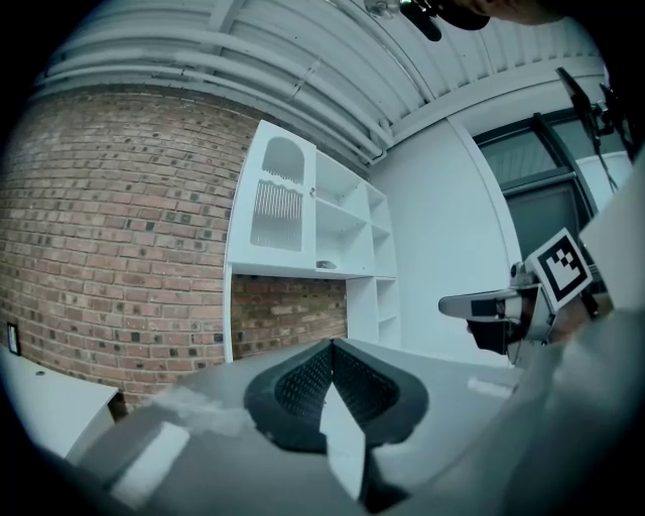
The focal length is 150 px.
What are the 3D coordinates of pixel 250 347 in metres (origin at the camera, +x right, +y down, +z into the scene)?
(-0.369, 0.413, 0.624)

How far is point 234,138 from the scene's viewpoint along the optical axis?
700 millimetres

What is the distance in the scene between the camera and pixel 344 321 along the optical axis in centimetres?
102.1

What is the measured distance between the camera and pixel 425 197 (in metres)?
1.097

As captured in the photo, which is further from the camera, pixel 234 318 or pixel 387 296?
pixel 387 296

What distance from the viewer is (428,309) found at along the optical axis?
1.005 metres

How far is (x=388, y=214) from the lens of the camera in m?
1.079

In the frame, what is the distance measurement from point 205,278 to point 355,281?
794mm

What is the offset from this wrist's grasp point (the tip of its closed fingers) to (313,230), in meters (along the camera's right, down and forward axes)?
(-0.061, -0.172, 0.466)

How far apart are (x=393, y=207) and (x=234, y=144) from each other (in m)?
1.354

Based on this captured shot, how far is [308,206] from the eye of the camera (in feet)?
1.904

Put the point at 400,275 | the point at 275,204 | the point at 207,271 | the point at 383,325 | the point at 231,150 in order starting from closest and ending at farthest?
the point at 275,204 < the point at 207,271 < the point at 231,150 < the point at 383,325 < the point at 400,275

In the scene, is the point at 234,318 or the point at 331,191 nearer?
the point at 234,318

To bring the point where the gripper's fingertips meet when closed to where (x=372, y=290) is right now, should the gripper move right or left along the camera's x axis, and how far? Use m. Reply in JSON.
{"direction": "right", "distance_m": 0.240}

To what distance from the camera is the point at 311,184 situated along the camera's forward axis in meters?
0.609

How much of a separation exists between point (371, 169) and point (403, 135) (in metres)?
0.512

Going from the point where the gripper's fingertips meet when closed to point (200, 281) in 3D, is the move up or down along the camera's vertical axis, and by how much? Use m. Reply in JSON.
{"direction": "down", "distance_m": 0.037}

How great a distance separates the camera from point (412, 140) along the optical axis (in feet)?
3.868

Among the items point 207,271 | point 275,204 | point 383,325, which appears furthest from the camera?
point 383,325

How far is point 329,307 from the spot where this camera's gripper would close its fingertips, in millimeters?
887

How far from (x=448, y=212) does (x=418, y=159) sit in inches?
23.97

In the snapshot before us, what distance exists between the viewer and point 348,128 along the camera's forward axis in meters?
1.030

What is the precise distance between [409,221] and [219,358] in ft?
5.170

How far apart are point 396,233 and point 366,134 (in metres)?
1.082

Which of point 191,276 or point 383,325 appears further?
point 383,325

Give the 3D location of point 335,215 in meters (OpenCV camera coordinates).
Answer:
(0.039, -0.242, 0.780)

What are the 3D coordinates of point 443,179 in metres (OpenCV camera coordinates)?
(0.955, -0.668, 0.981)
